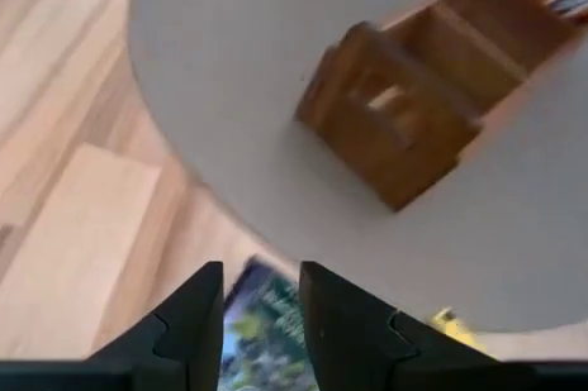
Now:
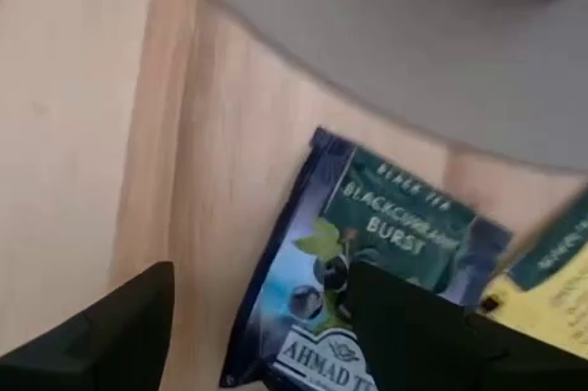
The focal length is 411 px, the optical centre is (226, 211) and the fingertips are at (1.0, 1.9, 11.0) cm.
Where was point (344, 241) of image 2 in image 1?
[261, 328]
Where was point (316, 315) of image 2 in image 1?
[234, 376]
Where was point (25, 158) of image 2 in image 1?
[61, 248]
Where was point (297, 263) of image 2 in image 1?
[227, 338]
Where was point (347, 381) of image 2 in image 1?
out of view
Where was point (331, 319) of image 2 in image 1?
[245, 379]
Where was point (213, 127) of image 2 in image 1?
[185, 249]
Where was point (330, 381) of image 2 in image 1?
out of view
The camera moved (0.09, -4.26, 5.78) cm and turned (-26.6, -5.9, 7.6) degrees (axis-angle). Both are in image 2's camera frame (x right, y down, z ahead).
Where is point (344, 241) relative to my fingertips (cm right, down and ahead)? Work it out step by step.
Match in image 1: (261, 328)
Lens distortion: small
Without the rotation = (261, 328) rotated by (26.6, 5.9, -7.6) degrees = (306, 125)
Parallax in y = 125 − 241 = -116 px
Pixels from centre = 125 − 211 = -86 px
Depth = (focal length × move down − pixels from centre × move ahead) / parallax = (411 × (-4.26) − (-86) × 5.78) / (-116) = (-1750.86 − (-497.08)) / (-116) = -1253.78 / (-116) = 10.8 cm
Right of the camera = (x − centre x) × depth / focal length = (344 − 226) × 10.8 / 411 = 3.1 cm
Down from the camera = (y − centre y) × depth / focal length = (241 − 211) × 10.8 / 411 = 0.8 cm
Offset = (right, down, depth) − fingertips = (3.1, 0.8, 10.8) − (1.0, 1.9, 11.0) = (2.1, -1.1, -0.2) cm
Between the fingers? maybe
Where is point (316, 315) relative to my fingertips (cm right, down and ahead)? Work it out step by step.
Match in image 1: (234, 376)
Lens distortion: small
Without the rotation = (234, 376) rotated by (26.6, 5.9, -7.6) degrees = (283, 173)
Parallax in y = 173 − 315 = -142 px
Pixels from centre = 173 − 211 = -38 px
Depth = (focal length × move down − pixels from centre × move ahead) / parallax = (411 × (-4.26) − (-38) × 5.78) / (-142) = (-1750.86 − (-219.64)) / (-142) = -1531.22 / (-142) = 10.8 cm
Right of the camera = (x − centre x) × depth / focal length = (316 − 226) × 10.8 / 411 = 2.4 cm
Down from the camera = (y − centre y) × depth / focal length = (315 − 211) × 10.8 / 411 = 2.7 cm
Offset = (right, down, depth) − fingertips = (2.4, 2.7, 10.8) − (1.0, 1.9, 11.0) = (1.4, 0.8, -0.2) cm
Between the fingers? yes
